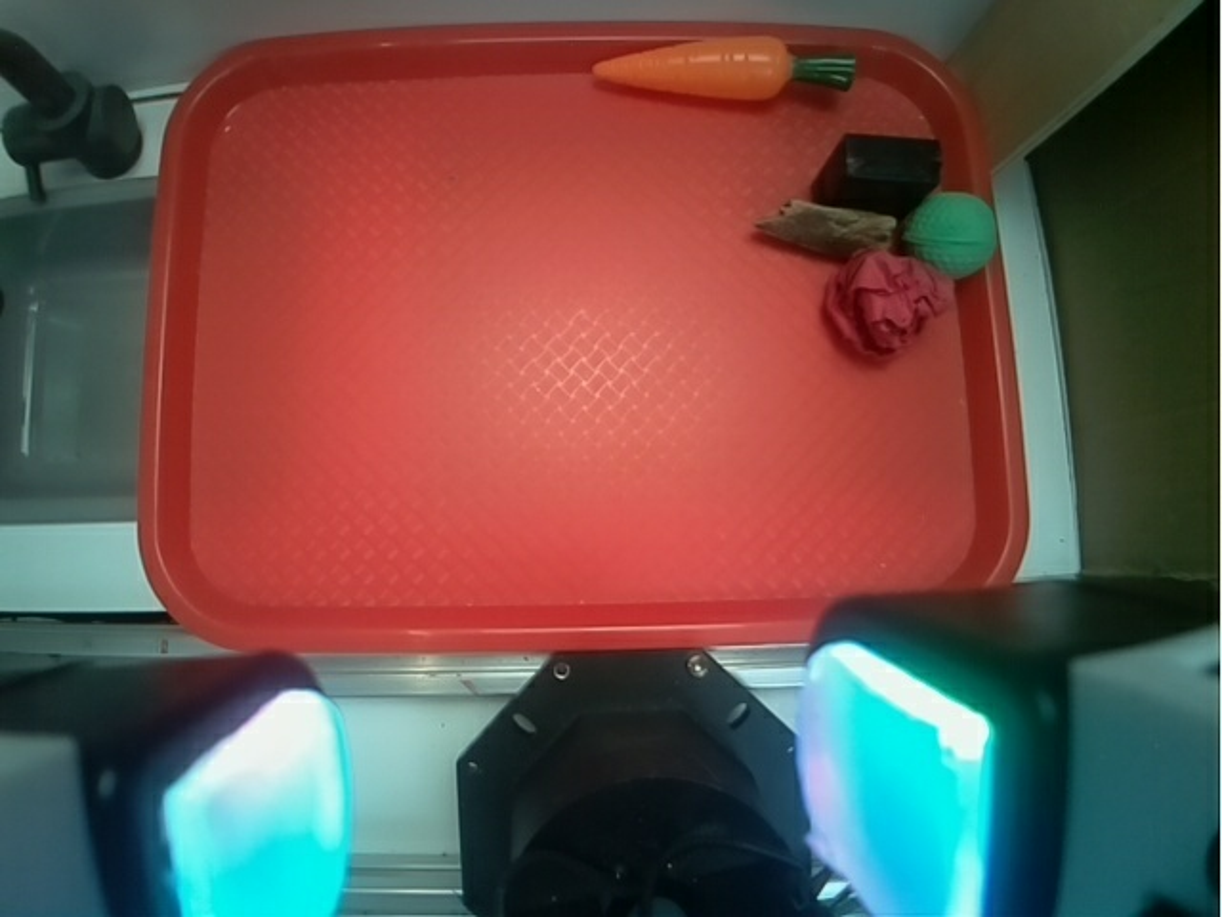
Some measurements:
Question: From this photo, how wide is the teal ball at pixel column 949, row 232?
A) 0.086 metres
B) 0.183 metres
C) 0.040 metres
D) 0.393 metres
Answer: C

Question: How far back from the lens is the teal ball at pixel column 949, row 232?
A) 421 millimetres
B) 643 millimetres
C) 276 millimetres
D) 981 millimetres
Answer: C

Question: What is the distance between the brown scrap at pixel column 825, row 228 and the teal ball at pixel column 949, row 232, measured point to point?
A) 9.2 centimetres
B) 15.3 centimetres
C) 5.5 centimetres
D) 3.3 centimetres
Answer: C

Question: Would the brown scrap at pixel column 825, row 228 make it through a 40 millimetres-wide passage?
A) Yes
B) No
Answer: A

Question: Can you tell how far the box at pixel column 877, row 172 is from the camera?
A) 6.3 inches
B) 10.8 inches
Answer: B

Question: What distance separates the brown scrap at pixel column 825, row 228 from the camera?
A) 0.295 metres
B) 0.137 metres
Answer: A

